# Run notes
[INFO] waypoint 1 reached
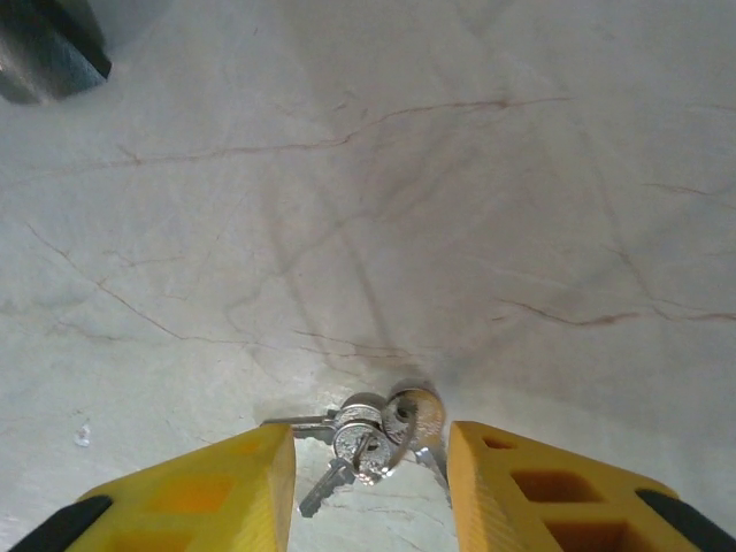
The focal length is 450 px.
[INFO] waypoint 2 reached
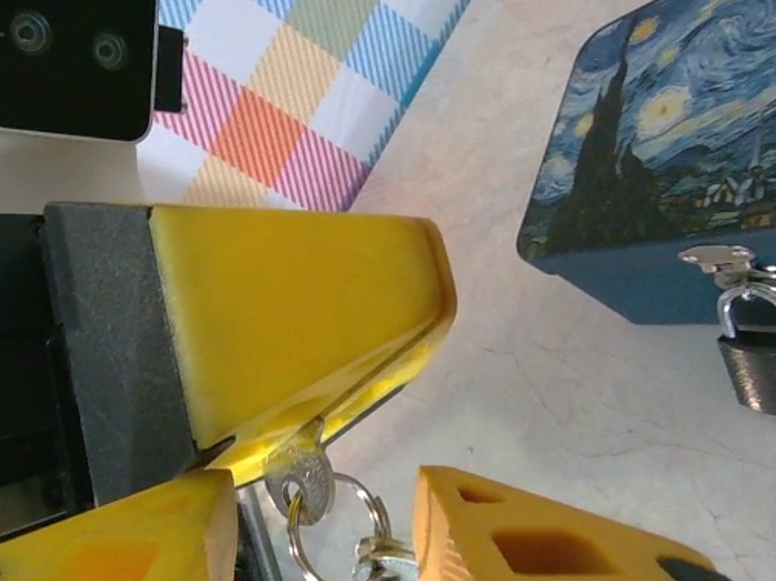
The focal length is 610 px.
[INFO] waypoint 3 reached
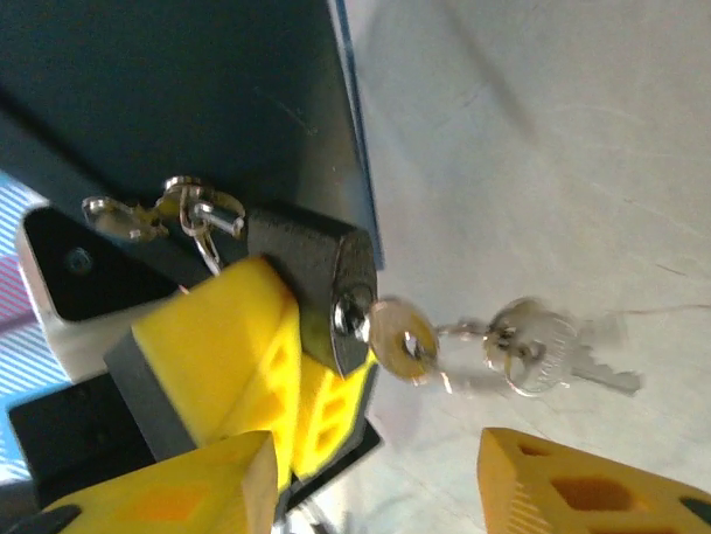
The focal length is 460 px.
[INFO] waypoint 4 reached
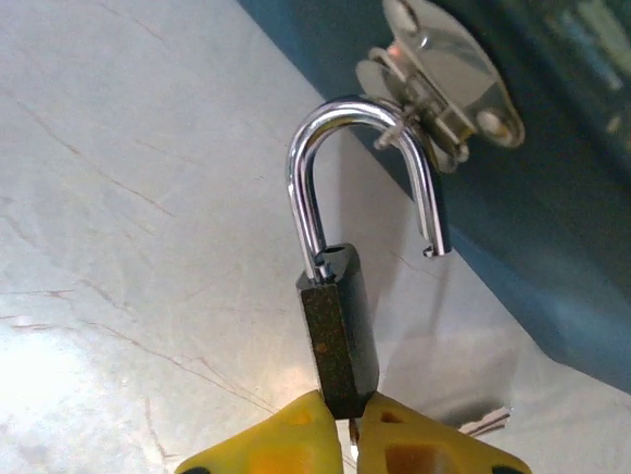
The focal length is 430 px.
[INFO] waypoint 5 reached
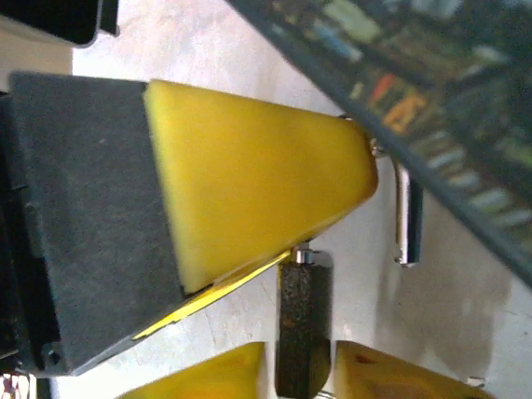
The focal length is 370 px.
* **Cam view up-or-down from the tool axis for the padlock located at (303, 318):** up
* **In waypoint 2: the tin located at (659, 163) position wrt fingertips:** right by 0.125 m; up by 0.011 m; forward by 0.149 m
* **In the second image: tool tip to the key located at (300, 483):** 0.012 m
